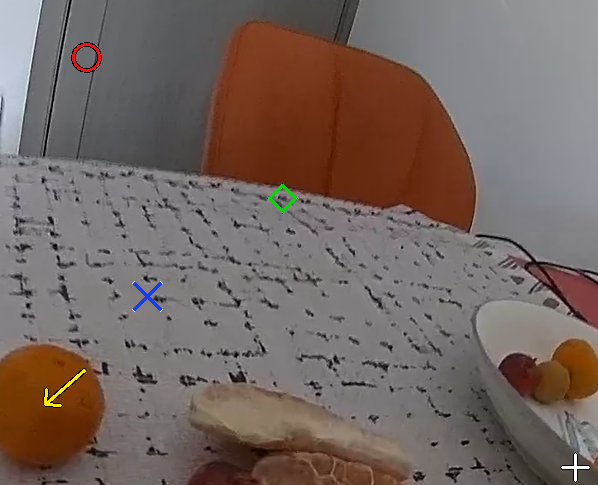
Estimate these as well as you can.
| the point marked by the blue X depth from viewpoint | 0.303 m |
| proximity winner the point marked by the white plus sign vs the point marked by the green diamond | The point marked by the white plus sign |
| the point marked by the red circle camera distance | 1.552 m |
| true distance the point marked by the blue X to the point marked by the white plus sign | 0.222 m |
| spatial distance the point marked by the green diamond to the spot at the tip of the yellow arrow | 0.398 m |
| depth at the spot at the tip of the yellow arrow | 0.174 m |
